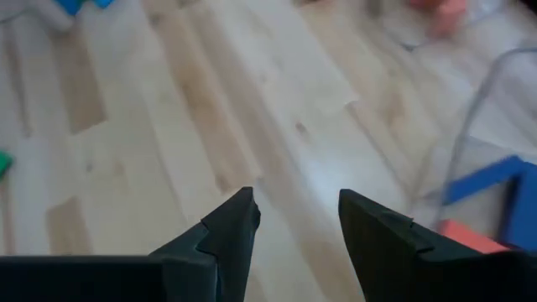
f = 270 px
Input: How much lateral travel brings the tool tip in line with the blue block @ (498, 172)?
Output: 18.0 centimeters to the right
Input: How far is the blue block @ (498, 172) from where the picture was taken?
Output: 22.8 centimeters
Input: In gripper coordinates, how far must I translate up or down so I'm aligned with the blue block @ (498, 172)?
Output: 4.0 centimeters down
